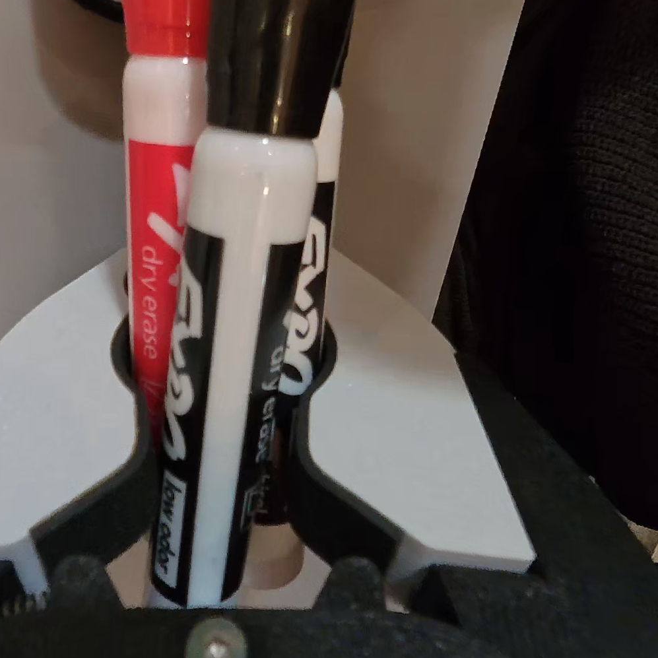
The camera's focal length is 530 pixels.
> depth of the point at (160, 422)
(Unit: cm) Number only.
9.3
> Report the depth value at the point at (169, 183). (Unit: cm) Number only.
7.5
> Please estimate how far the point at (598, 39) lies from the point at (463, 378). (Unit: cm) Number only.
24.3
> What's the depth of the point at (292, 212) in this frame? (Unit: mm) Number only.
68
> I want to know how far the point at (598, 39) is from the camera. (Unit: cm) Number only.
26.5
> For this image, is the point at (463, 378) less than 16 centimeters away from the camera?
Yes
